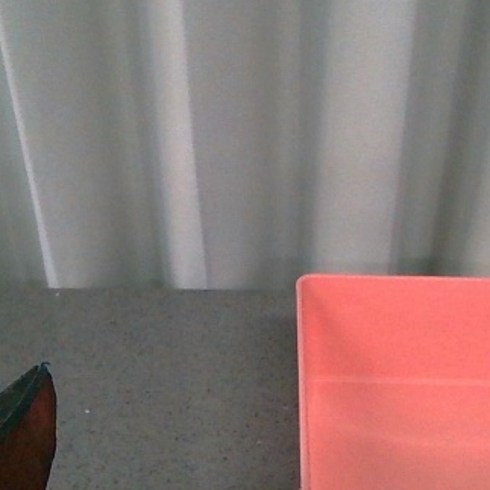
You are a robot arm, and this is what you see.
lateral correction for the bin at (457, 449)	15.4 cm right.
the bin at (457, 449) forward distance from tips along the gripper's pointing direction	24.4 cm.
the bin at (457, 449) vertical offset from gripper line, gripper frame	29.8 cm down.
